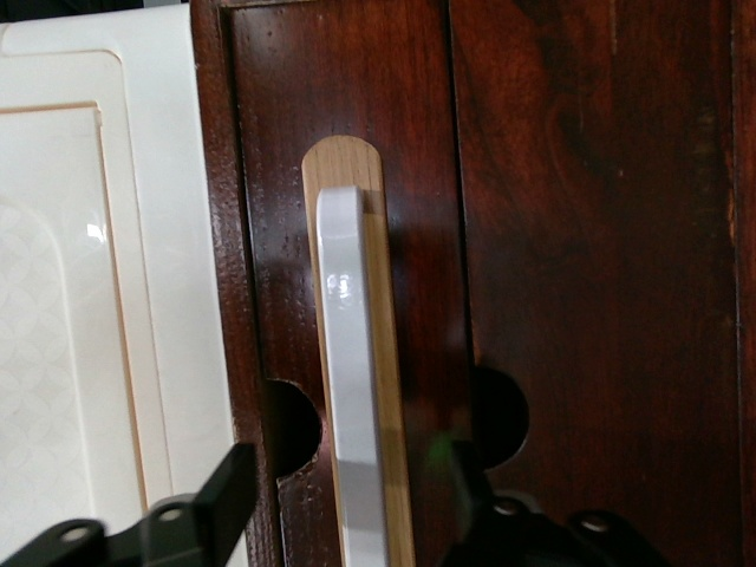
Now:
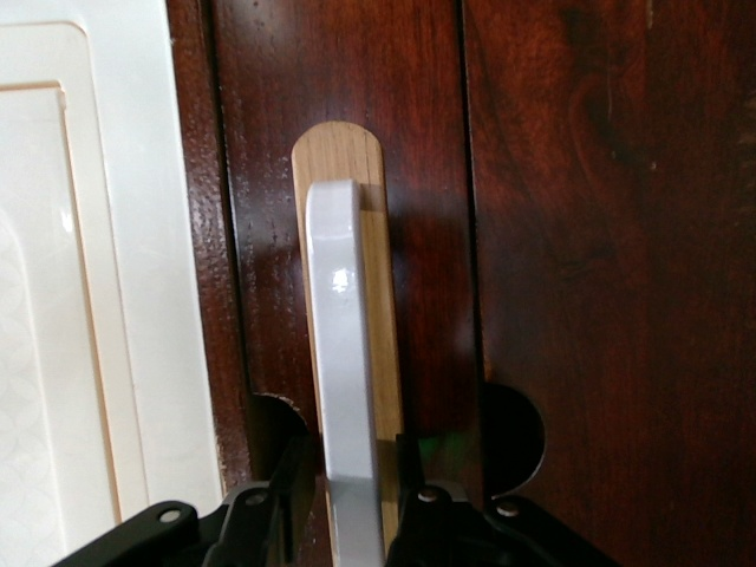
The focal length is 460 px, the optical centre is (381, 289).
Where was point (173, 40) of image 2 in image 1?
[197, 65]
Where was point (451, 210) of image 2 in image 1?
[443, 213]
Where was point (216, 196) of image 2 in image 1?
[234, 202]
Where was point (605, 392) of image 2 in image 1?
[582, 375]
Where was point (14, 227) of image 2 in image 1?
[53, 230]
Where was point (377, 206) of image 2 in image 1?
[377, 209]
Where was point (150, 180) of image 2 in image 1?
[175, 187]
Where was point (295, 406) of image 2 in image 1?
[305, 390]
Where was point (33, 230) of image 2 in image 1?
[70, 233]
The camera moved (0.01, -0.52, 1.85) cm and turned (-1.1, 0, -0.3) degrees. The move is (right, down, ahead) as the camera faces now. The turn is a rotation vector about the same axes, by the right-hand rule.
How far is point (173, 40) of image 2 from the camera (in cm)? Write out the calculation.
Same point in image 1: (197, 65)
Lens distortion: small
Corrected for the turn = (197, 65) rotated by (1.1, 0, 0.3) degrees = (196, 53)
Shift in x = 196 − 173 = 23 px
Pixels from centre = 196 − 381 = -185 px
Depth = (focal length × move right − pixels from centre × move ahead) / shift = (460 × 0.01 − (-185) × 1.85) / 23 = (4.6 − (-342.25)) / 23 = 346.85 / 23 = 15.1 cm
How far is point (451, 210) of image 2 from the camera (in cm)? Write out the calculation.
Same point in image 1: (443, 213)
Lens distortion: small
Corrected for the turn = (443, 213) rotated by (1.1, 0, 0.3) degrees = (444, 204)
Shift in x = 444 − 451 = -7 px, too small to triangulate
Depth by eye ≈ 14.7 cm
